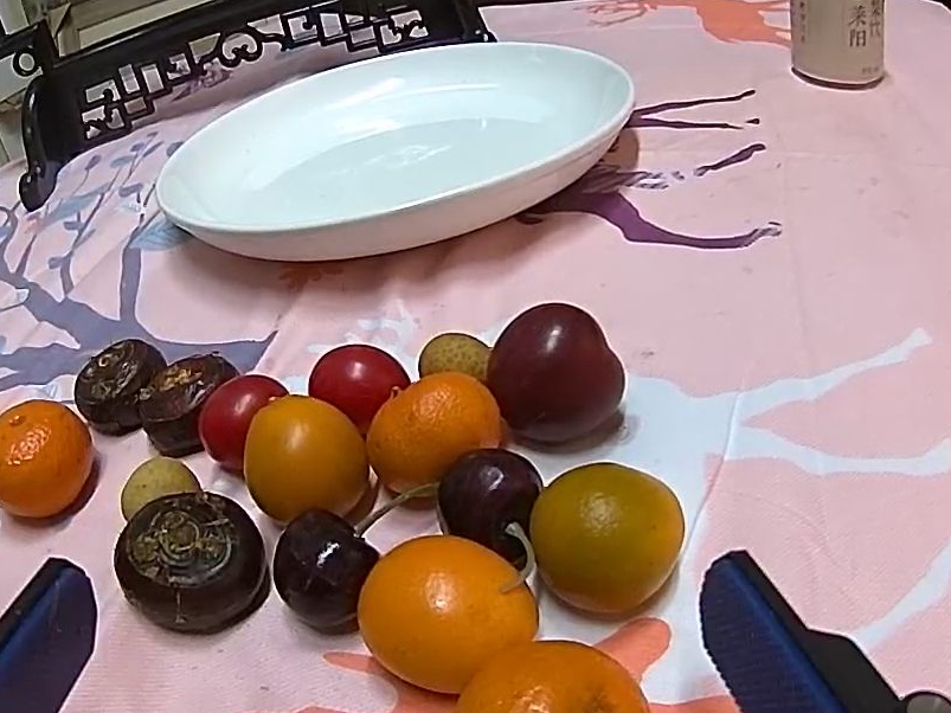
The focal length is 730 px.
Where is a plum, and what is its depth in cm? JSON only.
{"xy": [556, 372], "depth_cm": 19.7}
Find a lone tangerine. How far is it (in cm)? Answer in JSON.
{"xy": [34, 458], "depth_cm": 22.3}
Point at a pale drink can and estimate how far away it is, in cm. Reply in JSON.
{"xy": [836, 14], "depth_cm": 34.9}
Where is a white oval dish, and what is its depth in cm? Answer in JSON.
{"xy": [402, 151], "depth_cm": 40.1}
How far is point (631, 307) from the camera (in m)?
0.257
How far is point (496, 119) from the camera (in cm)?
40.7
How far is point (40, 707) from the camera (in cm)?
8.7
